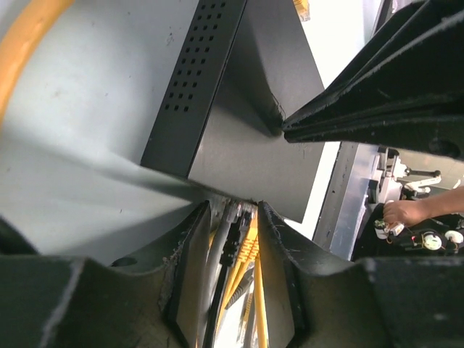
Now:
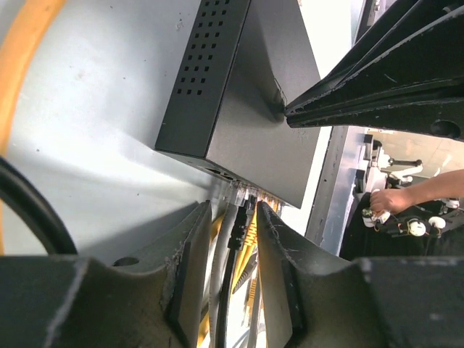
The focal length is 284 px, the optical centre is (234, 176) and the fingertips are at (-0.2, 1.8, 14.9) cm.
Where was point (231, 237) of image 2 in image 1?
[223, 253]
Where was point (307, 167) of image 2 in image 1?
[308, 183]
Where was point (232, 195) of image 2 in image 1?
[224, 211]
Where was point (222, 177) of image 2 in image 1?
[213, 192]
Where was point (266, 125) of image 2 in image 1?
[261, 140]
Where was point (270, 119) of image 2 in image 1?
[265, 134]
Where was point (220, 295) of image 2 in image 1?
[209, 313]
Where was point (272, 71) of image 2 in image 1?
[266, 87]
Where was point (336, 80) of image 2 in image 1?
[332, 95]
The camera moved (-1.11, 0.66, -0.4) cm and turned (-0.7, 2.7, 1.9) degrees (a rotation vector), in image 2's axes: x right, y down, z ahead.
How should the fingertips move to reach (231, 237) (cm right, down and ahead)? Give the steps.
Match in image 1: (223, 253)
Lens distortion: small
Corrected for the turn = (223, 253) rotated by (0.7, -2.7, -1.9) degrees = (212, 250)
Shift in x = 212 − 231 = -19 px
Pixels from centre = 212 − 234 = -22 px
Depth = (focal length × move right − pixels from centre × move ahead) / shift = (284 × (-1.11) − (-22) × (-0.4)) / (-19) = (-315.24 − 8.8) / (-19) = -324.04 / (-19) = 17.1 cm
Right of the camera = (x − centre x) × depth / focal length = (231 − 234) × 17.1 / 284 = -0.2 cm
Down from the camera = (y − centre y) × depth / focal length = (237 − 176) × 17.1 / 284 = 3.7 cm
Offset = (right, down, depth) − fingertips = (-0.2, 3.7, 17.1) − (-0.2, 1.8, 14.9) = (0.0, 1.9, 2.2) cm
Would the fingertips close on that exact spot? no
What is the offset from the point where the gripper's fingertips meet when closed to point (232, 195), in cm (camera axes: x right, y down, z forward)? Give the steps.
Match in image 1: (224, 211)
Lens distortion: small
Corrected for the turn = (224, 211) rotated by (0.7, -2.7, -1.9) degrees = (212, 208)
Shift in x = 212 − 232 = -20 px
Pixels from centre = 212 − 234 = -22 px
Depth = (focal length × move right − pixels from centre × move ahead) / shift = (284 × (-1.11) − (-22) × (-0.4)) / (-20) = (-315.24 − 8.8) / (-20) = -324.04 / (-20) = 16.2 cm
Right of the camera = (x − centre x) × depth / focal length = (232 − 234) × 16.2 / 284 = -0.1 cm
Down from the camera = (y − centre y) × depth / focal length = (195 − 176) × 16.2 / 284 = 1.1 cm
Offset = (right, down, depth) − fingertips = (-0.1, 1.1, 16.2) − (-0.2, 1.8, 14.9) = (0.1, -0.7, 1.3) cm
Would the fingertips close on that exact spot? maybe
